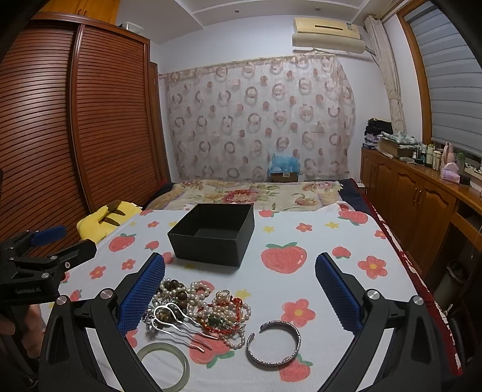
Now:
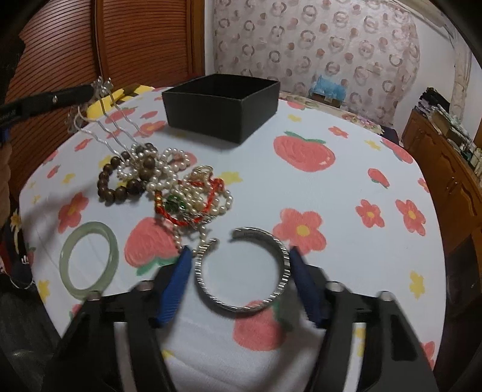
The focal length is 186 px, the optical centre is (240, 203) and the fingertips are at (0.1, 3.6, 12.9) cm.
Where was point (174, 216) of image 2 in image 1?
[217, 328]
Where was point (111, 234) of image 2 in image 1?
[176, 349]
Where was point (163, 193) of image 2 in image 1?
[203, 316]
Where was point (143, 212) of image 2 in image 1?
[191, 330]
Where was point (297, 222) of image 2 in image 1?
[293, 308]
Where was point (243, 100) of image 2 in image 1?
[236, 238]
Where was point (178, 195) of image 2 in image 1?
[216, 315]
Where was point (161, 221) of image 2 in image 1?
[209, 333]
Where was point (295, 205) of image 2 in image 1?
[289, 299]
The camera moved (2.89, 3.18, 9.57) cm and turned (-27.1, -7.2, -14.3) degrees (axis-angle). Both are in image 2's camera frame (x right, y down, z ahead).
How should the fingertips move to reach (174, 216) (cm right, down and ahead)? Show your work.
Match in image 1: (217, 328)
Lens distortion: too large to triangulate
Estimated depth ≈ 14.3 cm
Right of the camera ≈ -5.3 cm
Down from the camera ≈ 1.1 cm
Offset = (right, down, depth) − fingertips = (-5.3, 1.1, 14.3) − (0.1, 3.6, 12.9) = (-5.4, -2.5, 1.4) cm
Between the fingers? no
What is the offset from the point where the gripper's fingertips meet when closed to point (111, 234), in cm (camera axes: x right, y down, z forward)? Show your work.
Match in image 1: (176, 349)
Lens distortion: too large to triangulate
Estimated depth ≈ 13.2 cm
Right of the camera ≈ -11.1 cm
Down from the camera ≈ 2.7 cm
Offset = (right, down, depth) − fingertips = (-11.1, 2.7, 13.2) − (0.1, 3.6, 12.9) = (-11.2, -0.9, 0.3) cm
Between the fingers? no
